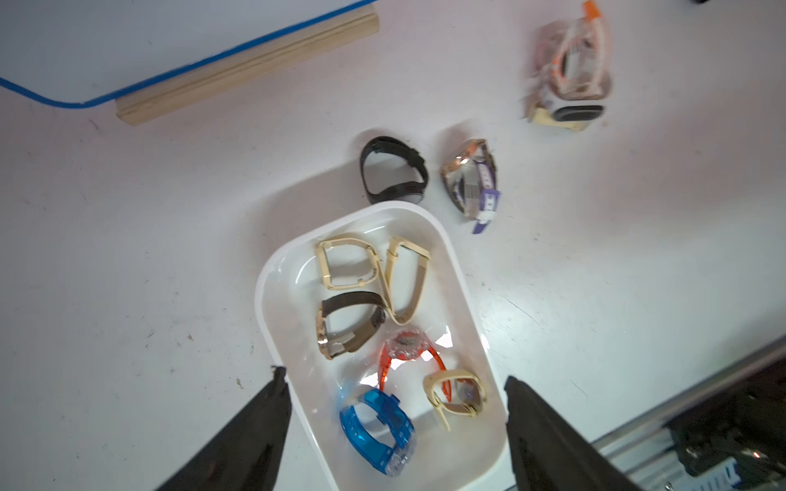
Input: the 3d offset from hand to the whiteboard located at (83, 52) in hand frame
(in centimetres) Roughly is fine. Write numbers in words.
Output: twenty centimetres to the left, eleven centimetres up, fifteen centimetres forward
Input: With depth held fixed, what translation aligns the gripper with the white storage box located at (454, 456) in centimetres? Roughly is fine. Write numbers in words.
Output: six centimetres to the right, twenty-one centimetres down
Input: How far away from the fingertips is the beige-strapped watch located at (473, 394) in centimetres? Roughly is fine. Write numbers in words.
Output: twenty-three centimetres
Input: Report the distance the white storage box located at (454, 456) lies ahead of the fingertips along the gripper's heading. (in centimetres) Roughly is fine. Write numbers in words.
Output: nine centimetres
